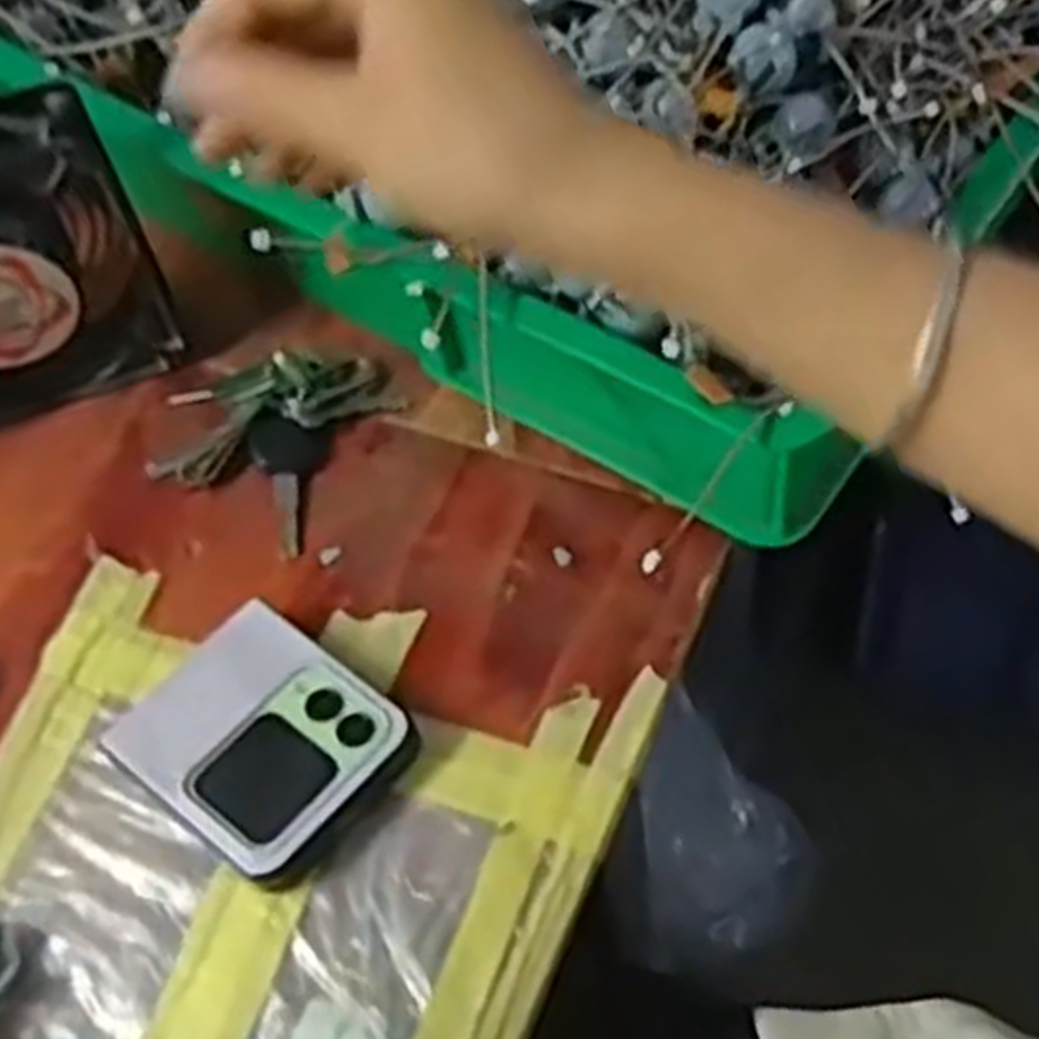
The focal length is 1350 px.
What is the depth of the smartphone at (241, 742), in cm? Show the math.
Opposite edges: (177, 667), (348, 823)
Real span across the view ≈ 8.3 cm
Span in pixels = √((348 − 177)² + (823 − 667)²) = 231 px
Distance from the camera = focal length × real span ÷ span in pixels = 1350 × 8.3 ÷ 231 = 48.5 cm
